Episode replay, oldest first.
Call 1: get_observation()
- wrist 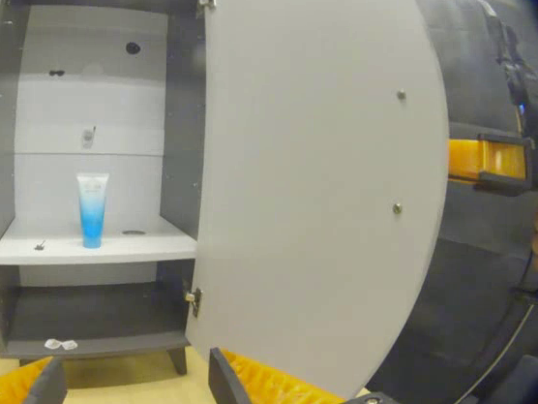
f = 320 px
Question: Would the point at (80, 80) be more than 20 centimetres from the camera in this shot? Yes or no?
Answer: yes

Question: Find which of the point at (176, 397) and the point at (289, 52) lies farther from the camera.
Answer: the point at (176, 397)

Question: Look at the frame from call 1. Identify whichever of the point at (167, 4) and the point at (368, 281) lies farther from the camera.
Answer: the point at (167, 4)

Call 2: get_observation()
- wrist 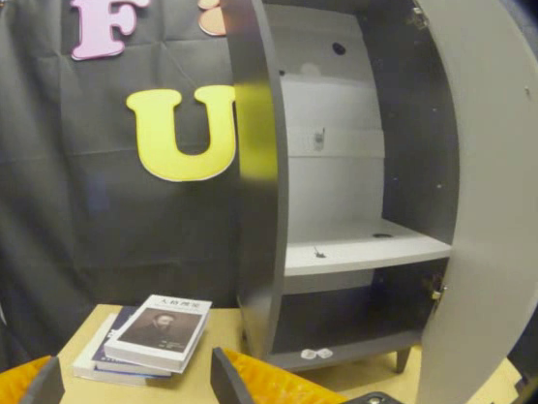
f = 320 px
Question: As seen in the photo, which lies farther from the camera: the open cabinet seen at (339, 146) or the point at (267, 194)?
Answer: the open cabinet seen at (339, 146)

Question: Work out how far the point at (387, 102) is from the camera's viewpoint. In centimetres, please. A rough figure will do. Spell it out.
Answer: seventy-five centimetres

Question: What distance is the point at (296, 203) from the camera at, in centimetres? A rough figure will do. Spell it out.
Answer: seventy-seven centimetres

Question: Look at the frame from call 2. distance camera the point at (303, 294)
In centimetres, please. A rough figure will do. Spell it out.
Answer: seventy-eight centimetres

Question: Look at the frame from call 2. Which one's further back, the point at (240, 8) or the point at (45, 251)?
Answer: the point at (45, 251)

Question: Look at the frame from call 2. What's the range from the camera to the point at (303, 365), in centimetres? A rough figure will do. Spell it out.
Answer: forty-nine centimetres

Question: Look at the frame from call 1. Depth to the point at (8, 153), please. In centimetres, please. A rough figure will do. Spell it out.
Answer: forty-six centimetres

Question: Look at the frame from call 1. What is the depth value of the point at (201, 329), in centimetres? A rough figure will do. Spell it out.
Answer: fifty centimetres

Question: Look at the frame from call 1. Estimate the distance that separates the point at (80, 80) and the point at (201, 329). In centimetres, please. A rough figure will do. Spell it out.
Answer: sixty-nine centimetres

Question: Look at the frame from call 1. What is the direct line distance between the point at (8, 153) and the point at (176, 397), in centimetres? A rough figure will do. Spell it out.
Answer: sixty-nine centimetres

